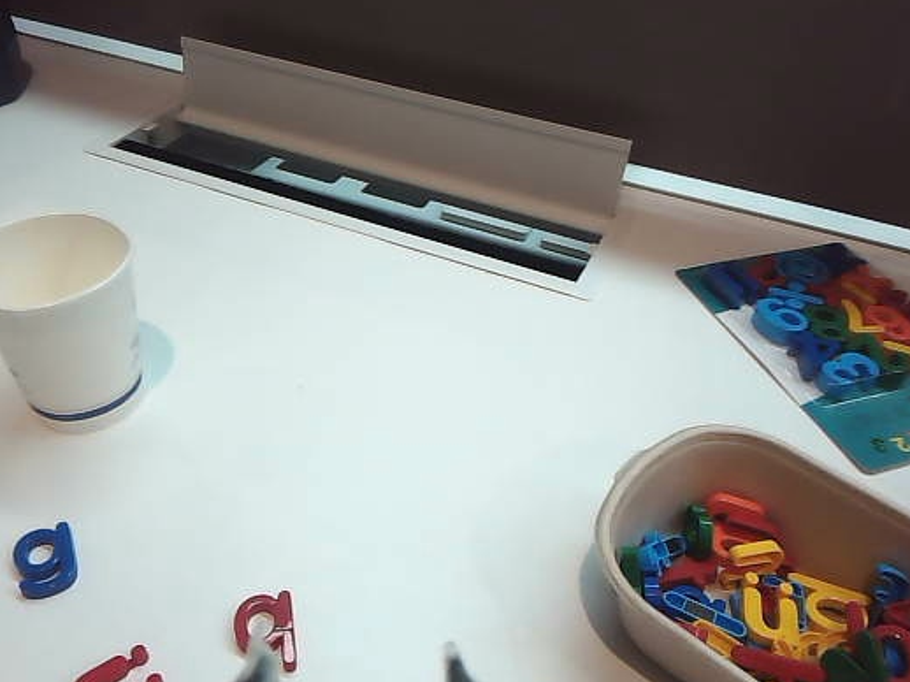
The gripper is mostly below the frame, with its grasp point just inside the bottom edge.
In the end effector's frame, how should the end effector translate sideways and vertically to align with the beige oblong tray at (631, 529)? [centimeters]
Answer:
right by 8.7 cm and down by 14.8 cm
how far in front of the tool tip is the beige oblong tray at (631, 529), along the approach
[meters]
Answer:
0.181 m
